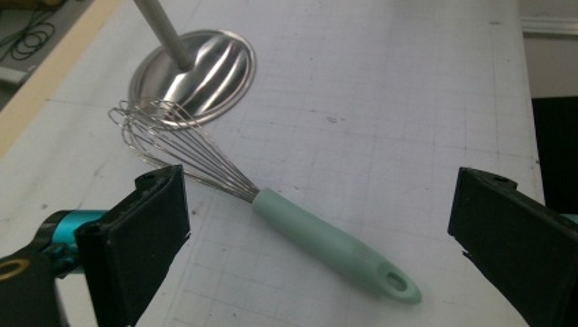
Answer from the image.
For an observer opposite the camera and looking at it, does the whisk at (x=169, y=141) appear to the left of the mint-green handle at (x=338, y=248)? Return JSON.
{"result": "no"}
With x counting up from the image's left edge, would assigning the whisk at (x=169, y=141)'s x to the mint-green handle at (x=338, y=248) by mistake give an x that is too small or too large? Return JSON.
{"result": "too small"}
If a flash went off at the camera, which object would its light reach last, the whisk at (x=169, y=141) or the mint-green handle at (x=338, y=248)? Return JSON.
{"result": "the whisk"}
If this photo were flipped upside down, would the mint-green handle at (x=338, y=248) appear above the whisk at (x=169, y=141)? Return JSON.
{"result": "yes"}
Under the convention that brightness falls off with distance from the lens in a depth image, which object shows up more dimly, the mint-green handle at (x=338, y=248) or the whisk at (x=169, y=141)? Return JSON.
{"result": "the whisk"}
